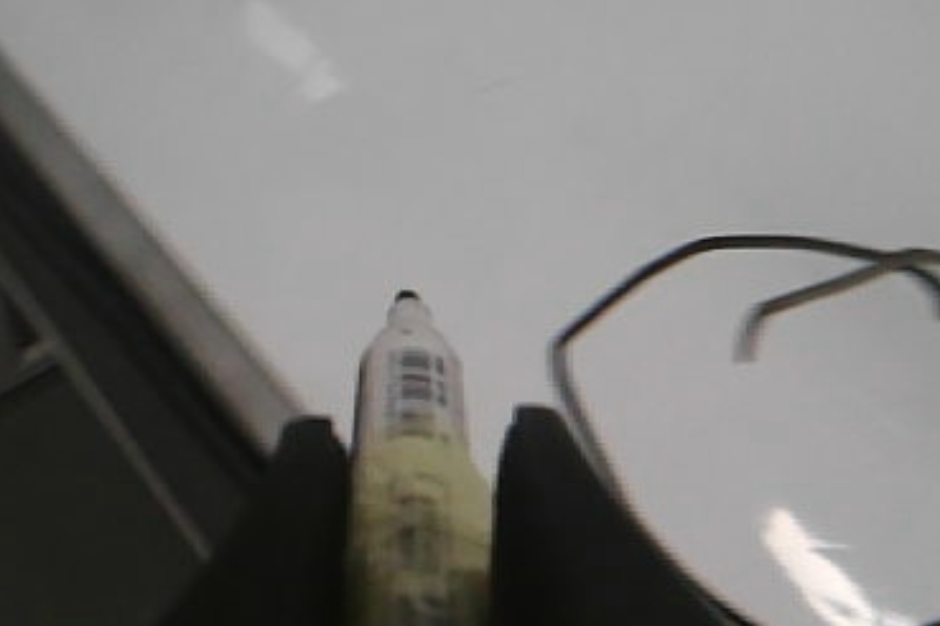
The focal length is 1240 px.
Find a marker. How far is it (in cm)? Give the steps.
Pixel: (419, 505)
Opposite edges: (349, 551), (487, 548)
Apparent size = sqrt((487 - 349)^2 + (551 - 548)^2) = 138 px
Real size ≈ 1.1 cm
Distance from the camera = focal length * real size / apparent size = 1240 * 1.1 / 138 = 9.9 cm
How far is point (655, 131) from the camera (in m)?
0.38
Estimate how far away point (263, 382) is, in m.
0.42
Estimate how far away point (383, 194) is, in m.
0.41
